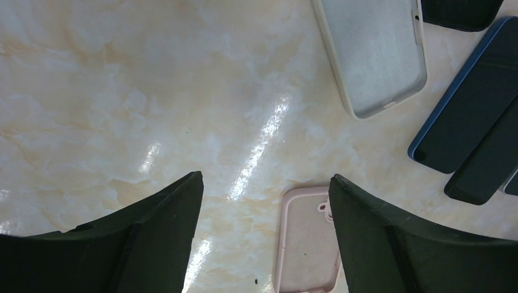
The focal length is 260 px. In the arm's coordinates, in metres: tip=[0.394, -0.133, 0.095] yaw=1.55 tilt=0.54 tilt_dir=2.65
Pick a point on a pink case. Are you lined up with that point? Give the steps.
Pink case: pixel (308, 256)
Where the gripper would land: (238, 134)
Offset right in the picture ≈ 0.075 m
Offset up in the picture ≈ -0.156 m
Picture right, in the arm's axes = (cos(yaw), sin(yaw)) = (cos(1.55), sin(1.55)) = (0.021, 1.000)
Picture up, in the arm's axes = (-sin(yaw), cos(yaw)) = (-1.000, 0.021)
Move = offset right × picture right + offset up × picture up = 0.075 × (0.021, 1.000) + (-0.156) × (-1.000, 0.021) = (0.158, 0.072) m
Target = tip + move = (0.394, -0.133) + (0.158, 0.072) = (0.552, -0.061) m
Length of the move = √(0.158² + 0.072²) = 0.174 m
Lined up (within 0.02 m)? 0.174 ≥ 0.02, so no
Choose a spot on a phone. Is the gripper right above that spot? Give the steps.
Phone: pixel (481, 93)
Where the gripper would land: (238, 134)
Offset right in the picture ≈ 0.234 m
Offset up in the picture ≈ 0.027 m
Picture right, in the arm's axes = (cos(yaw), sin(yaw)) = (cos(1.55), sin(1.55)) = (0.021, 1.000)
Picture up, in the arm's axes = (-sin(yaw), cos(yaw)) = (-1.000, 0.021)
Move = offset right × picture right + offset up × picture up = 0.234 × (0.021, 1.000) + 0.027 × (-1.000, 0.021) = (-0.022, 0.235) m
Target = tip + move = (0.394, -0.133) + (-0.022, 0.235) = (0.372, 0.102) m
Length of the move = √((-0.022)² + 0.235²) = 0.236 m
Lined up (within 0.02 m)? 0.236 ≥ 0.02, so no
